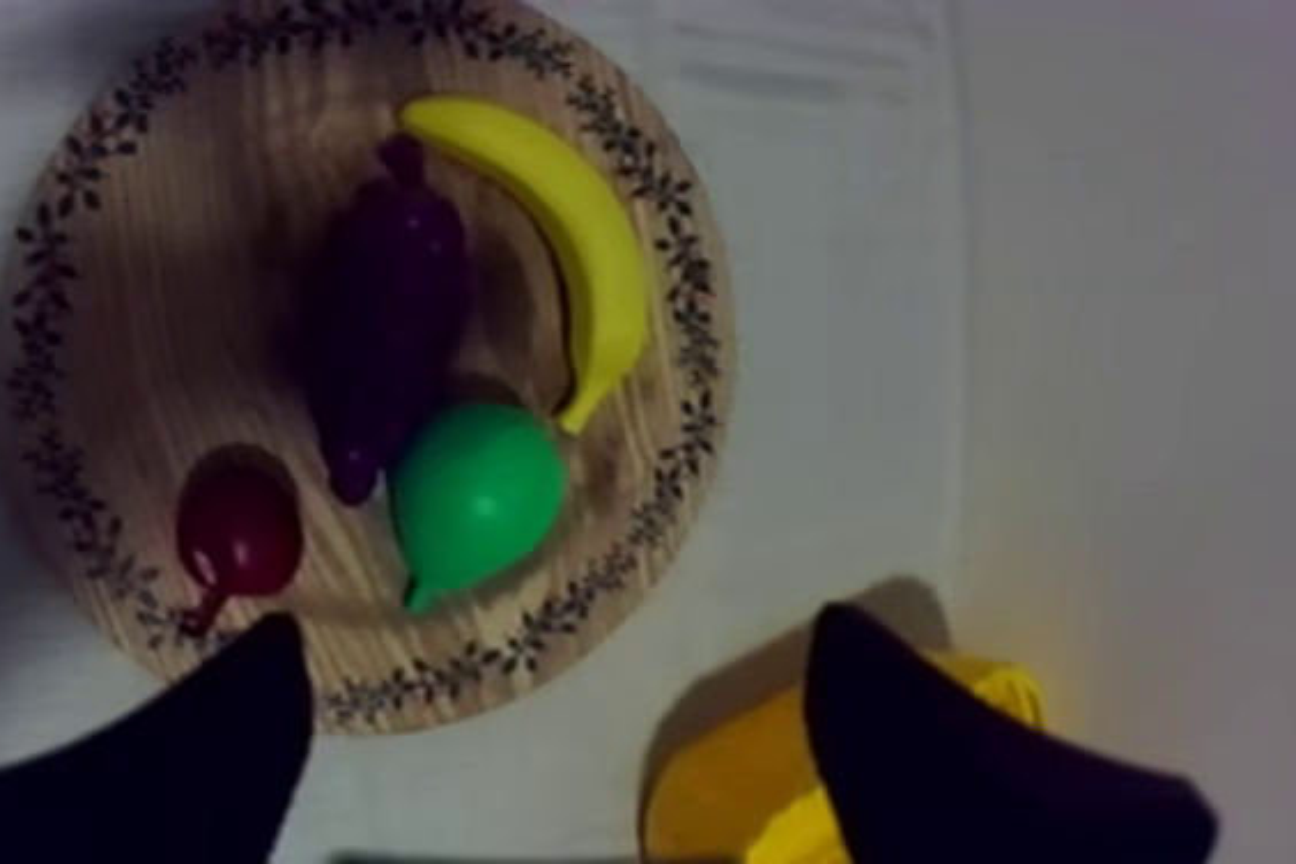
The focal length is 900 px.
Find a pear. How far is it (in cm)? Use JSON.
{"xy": [472, 495], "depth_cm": 30.1}
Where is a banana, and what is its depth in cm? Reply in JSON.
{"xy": [545, 219], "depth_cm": 33.7}
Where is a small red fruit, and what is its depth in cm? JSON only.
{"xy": [242, 525], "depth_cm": 27.9}
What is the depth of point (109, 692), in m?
0.30
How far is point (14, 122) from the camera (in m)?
0.26
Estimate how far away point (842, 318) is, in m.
0.44
